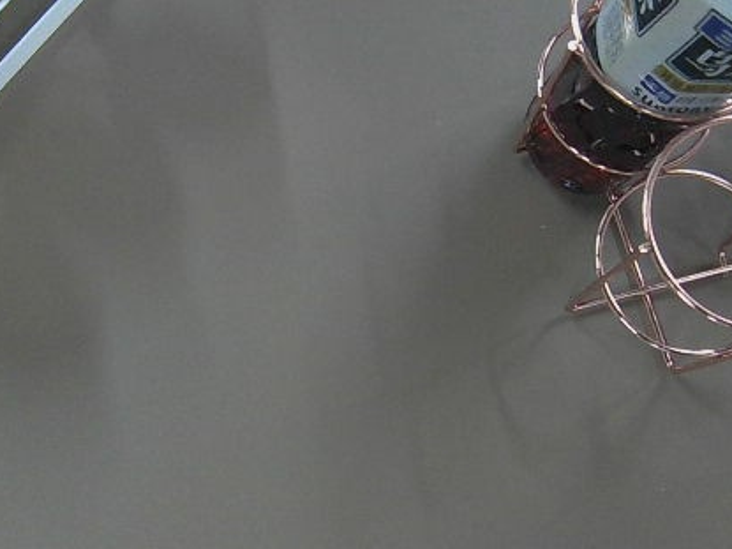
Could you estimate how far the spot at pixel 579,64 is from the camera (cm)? Approx. 34 cm.
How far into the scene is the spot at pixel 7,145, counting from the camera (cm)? Approx. 43 cm.
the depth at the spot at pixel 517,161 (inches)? Approx. 17 in.
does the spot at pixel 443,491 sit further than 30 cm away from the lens Yes.
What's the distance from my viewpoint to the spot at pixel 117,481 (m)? Approx. 0.39 m.
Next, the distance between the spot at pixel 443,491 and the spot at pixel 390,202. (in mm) Approx. 149 mm.
